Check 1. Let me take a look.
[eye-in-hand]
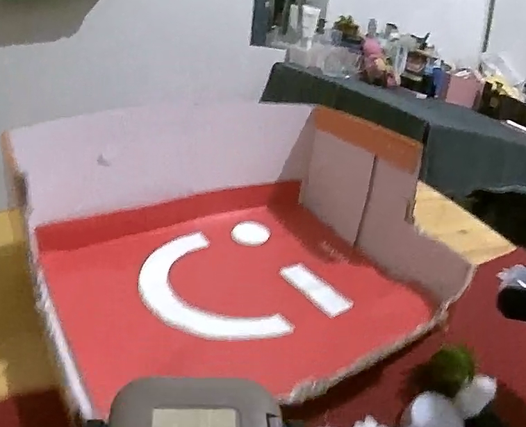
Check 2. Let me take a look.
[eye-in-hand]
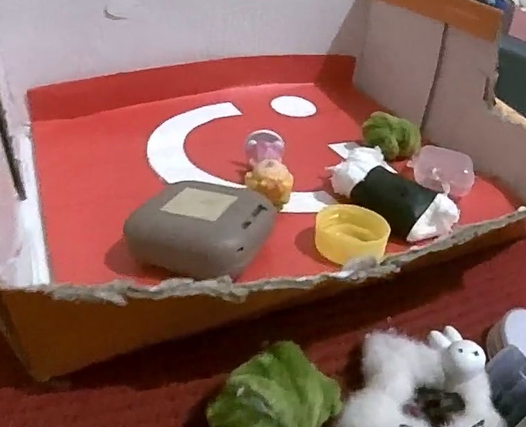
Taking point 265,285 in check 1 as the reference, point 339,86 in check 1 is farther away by 786 millimeters.
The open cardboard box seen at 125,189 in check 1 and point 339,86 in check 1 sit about 888 millimeters from each other.
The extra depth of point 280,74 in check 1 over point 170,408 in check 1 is 1123 millimeters.
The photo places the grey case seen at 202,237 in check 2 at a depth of 136 millimeters.
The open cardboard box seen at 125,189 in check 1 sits 318 millimeters from the camera.
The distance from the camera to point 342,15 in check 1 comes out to 1154 millimeters.
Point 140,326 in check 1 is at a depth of 249 millimeters.
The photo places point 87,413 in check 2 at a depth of 112 millimeters.
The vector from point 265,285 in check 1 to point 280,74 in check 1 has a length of 1033 millimeters.
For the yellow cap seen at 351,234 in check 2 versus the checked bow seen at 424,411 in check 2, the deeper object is the yellow cap.
